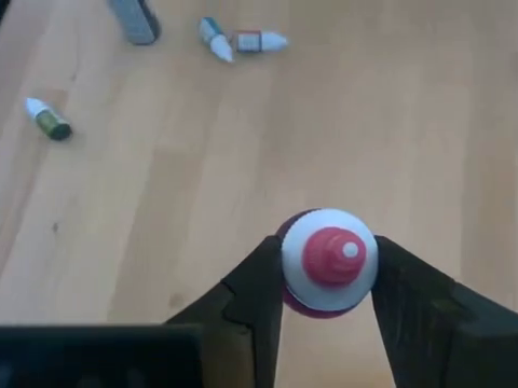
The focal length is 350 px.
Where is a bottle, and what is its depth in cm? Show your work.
Position in the image: (52, 123)
Edges: (26, 99), (66, 138)
Apparent size = √((66 − 26)² + (138 − 99)²) = 56 px
Actual size ≈ 4.8 cm
Distance = focal length × actual size ÷ apparent size = 350 × 4.8 ÷ 56 = 30.0 cm
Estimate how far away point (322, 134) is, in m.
0.327
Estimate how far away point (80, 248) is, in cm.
29.2
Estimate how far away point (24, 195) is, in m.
0.302
